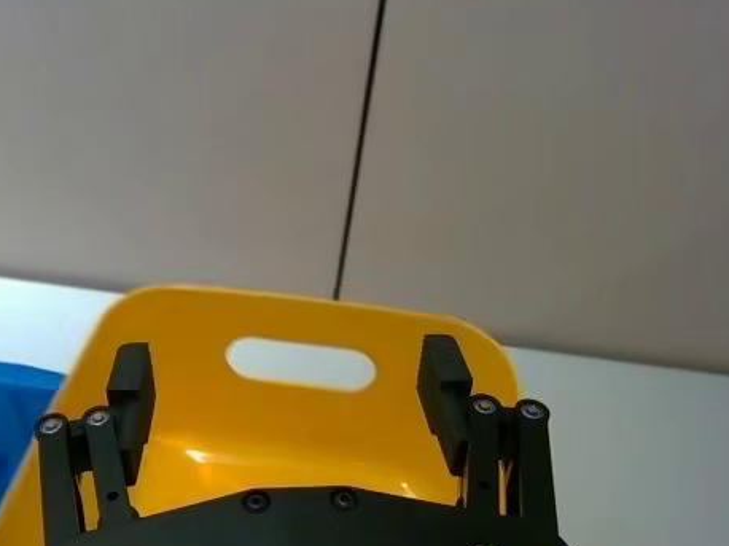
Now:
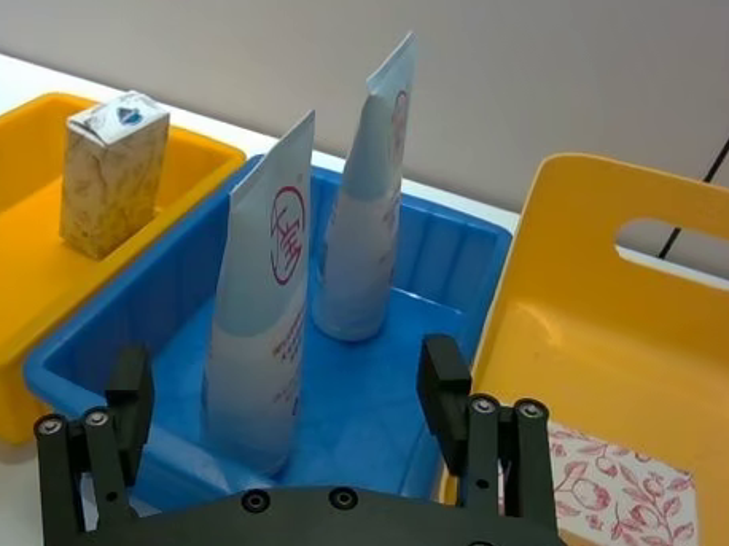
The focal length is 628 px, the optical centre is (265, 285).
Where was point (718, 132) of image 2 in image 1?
[340, 197]
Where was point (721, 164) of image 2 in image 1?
[355, 225]
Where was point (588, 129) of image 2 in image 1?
[220, 209]
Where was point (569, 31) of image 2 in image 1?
[163, 115]
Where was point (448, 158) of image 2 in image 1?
[93, 256]
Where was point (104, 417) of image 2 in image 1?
on the gripper
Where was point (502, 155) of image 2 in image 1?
[146, 245]
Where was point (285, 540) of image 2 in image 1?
on the gripper
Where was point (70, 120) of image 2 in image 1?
out of view
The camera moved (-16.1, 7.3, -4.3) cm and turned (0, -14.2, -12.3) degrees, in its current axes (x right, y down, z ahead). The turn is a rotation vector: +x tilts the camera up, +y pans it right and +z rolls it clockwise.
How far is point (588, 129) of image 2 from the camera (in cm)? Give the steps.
Match in image 1: (220, 209)
Lens distortion: small
With the camera's turn undone = (220, 209) rotated by (0, 14.2, 12.3) degrees = (393, 217)
Disparity in x = 393 − 588 = -195 px
Pixels from centre = 393 − 265 = 128 px
Depth = (focal length × move right − pixels from centre × move ahead) / disparity = (628 × (-16.1) − 128 × (-4.3)) / (-195) = (-10110.8 − (-550.4)) / (-195) = -9560.4 / (-195) = 49.0 cm
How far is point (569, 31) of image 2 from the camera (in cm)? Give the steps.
Match in image 1: (163, 115)
Lens distortion: small
With the camera's turn undone = (163, 115) rotated by (0, 14.2, 12.3) degrees = (357, 114)
Disparity in x = 357 − 569 = -212 px
Pixels from centre = 357 − 265 = 92 px
Depth = (focal length × move right − pixels from centre × move ahead) / disparity = (628 × (-16.1) − 92 × (-4.3)) / (-212) = (-10110.8 − (-395.6)) / (-212) = -9715.2 / (-212) = 45.8 cm
